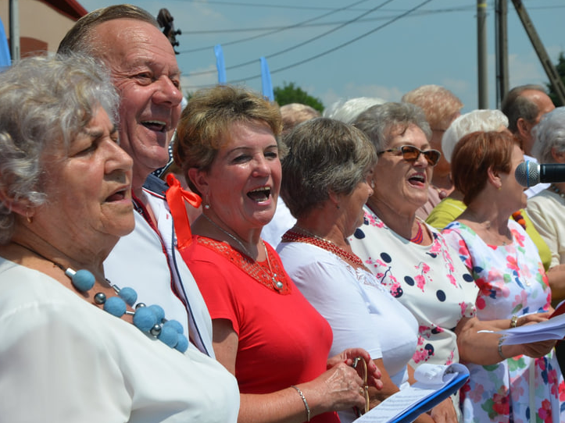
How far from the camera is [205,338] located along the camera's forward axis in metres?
2.14

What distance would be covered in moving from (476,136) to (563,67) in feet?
166

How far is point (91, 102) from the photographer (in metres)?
1.75

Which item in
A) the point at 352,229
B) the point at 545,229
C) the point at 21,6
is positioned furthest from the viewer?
the point at 21,6

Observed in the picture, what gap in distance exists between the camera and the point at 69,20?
24.6 m

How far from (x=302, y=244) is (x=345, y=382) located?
0.71 meters

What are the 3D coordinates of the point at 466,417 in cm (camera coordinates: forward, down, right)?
(363, 106, 94)

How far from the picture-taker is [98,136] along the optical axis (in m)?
1.74

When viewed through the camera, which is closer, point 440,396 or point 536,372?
point 440,396

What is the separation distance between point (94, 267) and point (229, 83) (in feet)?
4.06

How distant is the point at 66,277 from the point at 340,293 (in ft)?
4.53

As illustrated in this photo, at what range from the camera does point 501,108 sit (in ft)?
21.5

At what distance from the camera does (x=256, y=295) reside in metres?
2.47

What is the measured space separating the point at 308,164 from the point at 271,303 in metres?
0.88

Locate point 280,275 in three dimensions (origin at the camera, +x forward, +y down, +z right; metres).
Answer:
(2.70, 0.24, -0.01)

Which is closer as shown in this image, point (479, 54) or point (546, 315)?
point (546, 315)

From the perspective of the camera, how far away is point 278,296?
8.38ft

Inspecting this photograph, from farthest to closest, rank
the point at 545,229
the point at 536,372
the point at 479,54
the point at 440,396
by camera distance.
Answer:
the point at 479,54 → the point at 545,229 → the point at 536,372 → the point at 440,396

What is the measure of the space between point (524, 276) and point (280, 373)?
6.44 ft

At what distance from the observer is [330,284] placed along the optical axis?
2.85 m

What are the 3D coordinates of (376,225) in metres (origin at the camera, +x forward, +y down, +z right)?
(3.55, 0.07, 0.47)

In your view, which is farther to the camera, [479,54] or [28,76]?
[479,54]

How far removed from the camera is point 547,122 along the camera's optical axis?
5102 mm
